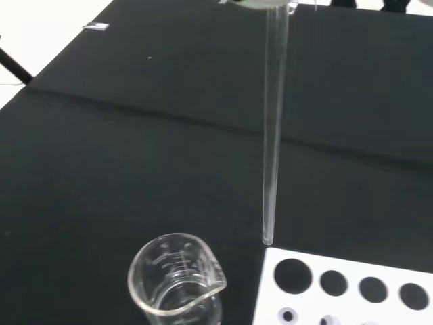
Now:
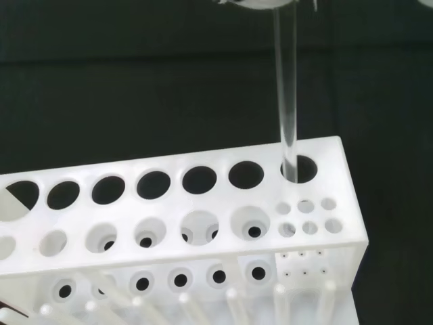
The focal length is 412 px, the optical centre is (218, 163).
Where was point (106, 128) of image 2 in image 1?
[314, 209]
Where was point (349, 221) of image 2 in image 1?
out of view
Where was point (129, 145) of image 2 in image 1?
[336, 231]
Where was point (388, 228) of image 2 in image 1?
out of view
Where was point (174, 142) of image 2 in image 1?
[380, 240]
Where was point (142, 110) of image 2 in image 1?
[347, 201]
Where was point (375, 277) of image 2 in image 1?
out of view
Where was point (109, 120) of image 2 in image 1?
[317, 202]
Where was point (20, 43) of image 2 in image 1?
[235, 111]
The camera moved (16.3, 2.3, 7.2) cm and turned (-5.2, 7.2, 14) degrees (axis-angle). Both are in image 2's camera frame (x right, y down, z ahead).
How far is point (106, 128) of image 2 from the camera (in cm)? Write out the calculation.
In image 1: (314, 209)
Lens distortion: small
Corrected for the turn = (314, 209) rotated by (5.2, -7.2, -14) degrees = (264, 153)
Disparity in x = 264 − 106 = 158 px
Pixels from centre = 264 − 218 = 46 px
Depth = (focal length × move right − pixels from centre × move ahead) ÷ disparity = (412 × 16.3 − 46 × 7.2) ÷ 158 = (6715.6 − 331.2) ÷ 158 = 6384.4 ÷ 158 = 40.4 cm
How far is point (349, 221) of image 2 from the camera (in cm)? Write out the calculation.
In image 1: out of view, so can't triangulate
Depth by eye ≈ 22.8 cm
